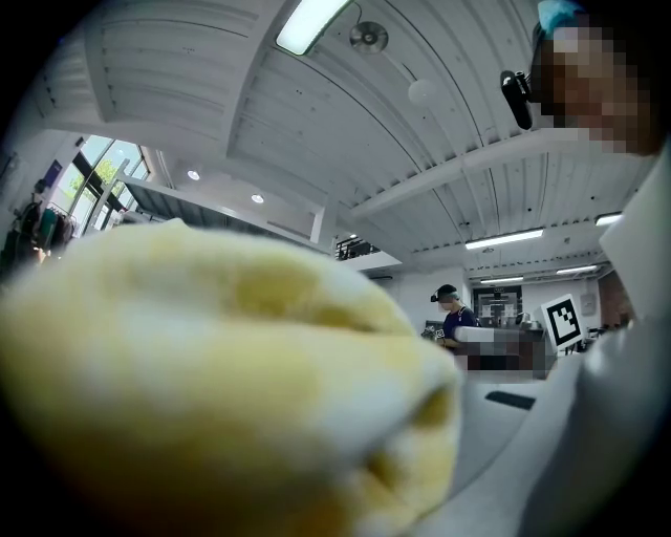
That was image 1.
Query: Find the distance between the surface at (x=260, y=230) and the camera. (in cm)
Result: Roughly 125 centimeters.
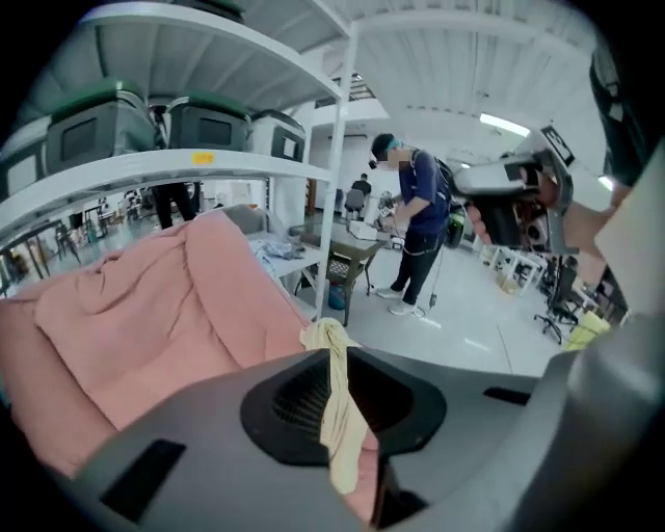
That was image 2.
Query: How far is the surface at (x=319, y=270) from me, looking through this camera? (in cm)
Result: 95 centimeters from the camera.
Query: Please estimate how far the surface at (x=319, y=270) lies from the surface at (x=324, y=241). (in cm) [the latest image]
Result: 19 centimeters or so.
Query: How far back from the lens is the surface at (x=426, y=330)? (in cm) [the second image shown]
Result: Around 132 centimeters.
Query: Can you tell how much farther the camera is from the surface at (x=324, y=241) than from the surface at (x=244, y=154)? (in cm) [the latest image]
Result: Something like 52 centimeters.
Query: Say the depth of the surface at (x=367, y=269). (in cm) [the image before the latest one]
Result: About 453 centimeters from the camera.
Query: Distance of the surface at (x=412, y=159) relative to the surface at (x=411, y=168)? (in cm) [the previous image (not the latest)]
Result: I'd say 12 centimeters.
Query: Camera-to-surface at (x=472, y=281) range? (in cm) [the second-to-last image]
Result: Its depth is about 408 centimeters.
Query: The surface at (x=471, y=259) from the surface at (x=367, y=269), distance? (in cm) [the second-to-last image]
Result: They're about 274 centimeters apart.
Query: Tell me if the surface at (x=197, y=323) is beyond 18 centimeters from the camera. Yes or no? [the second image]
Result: yes
